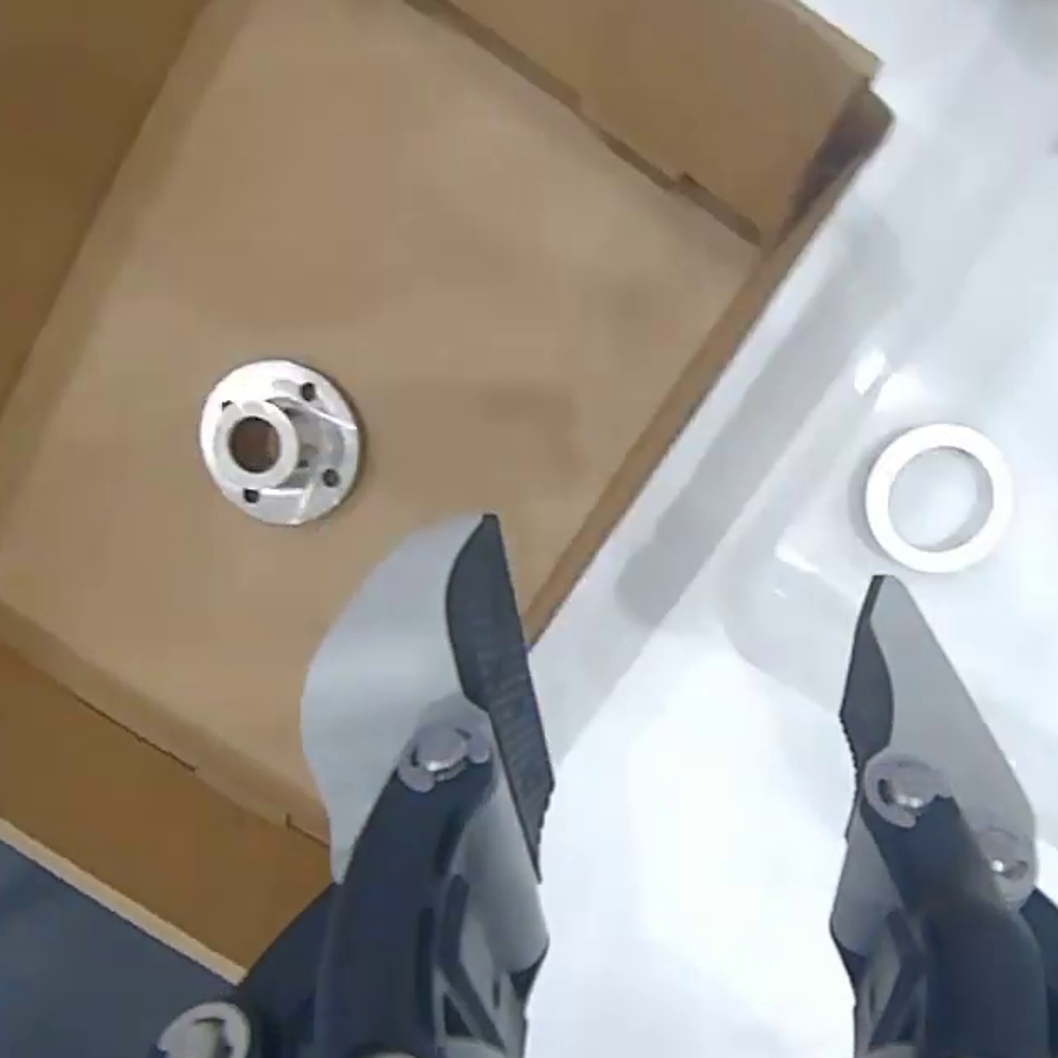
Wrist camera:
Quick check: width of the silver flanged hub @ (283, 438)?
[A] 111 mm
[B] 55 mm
B
